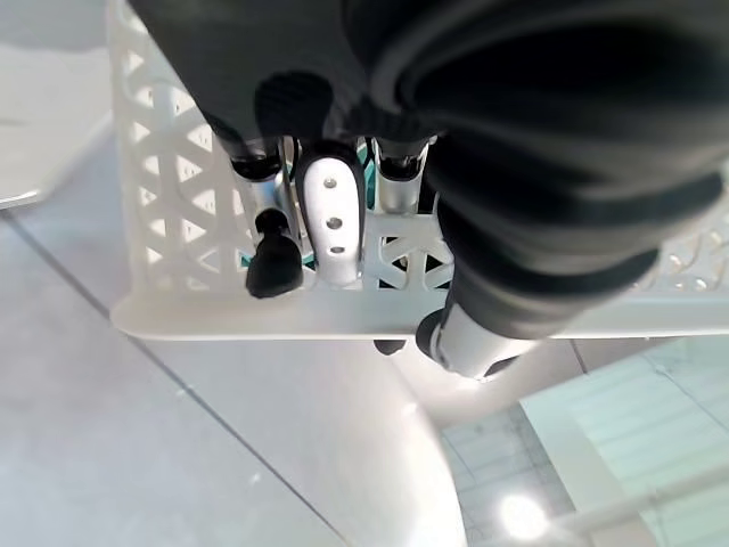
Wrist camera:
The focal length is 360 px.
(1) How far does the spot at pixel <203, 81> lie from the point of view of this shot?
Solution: about 0.069 meters
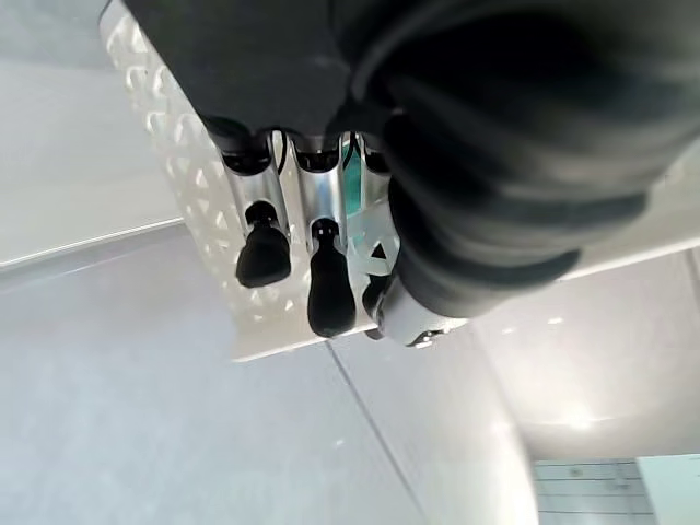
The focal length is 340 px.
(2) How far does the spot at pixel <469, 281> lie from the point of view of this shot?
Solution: about 0.079 meters
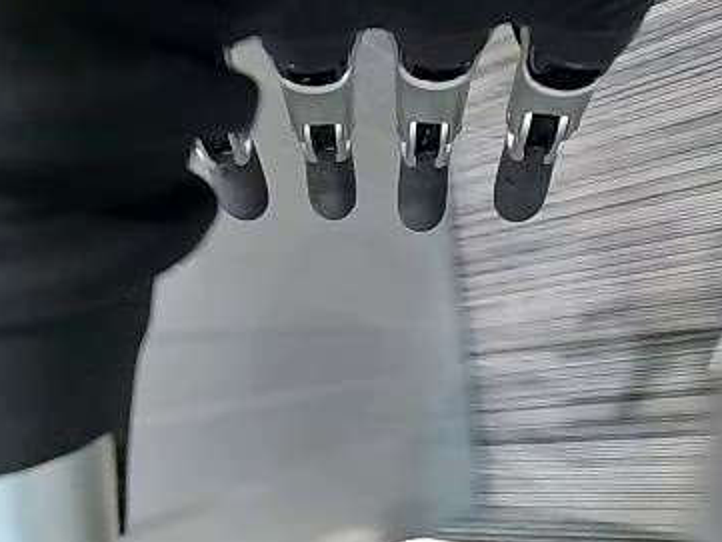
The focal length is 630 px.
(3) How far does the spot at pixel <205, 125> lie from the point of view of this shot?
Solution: about 0.064 meters
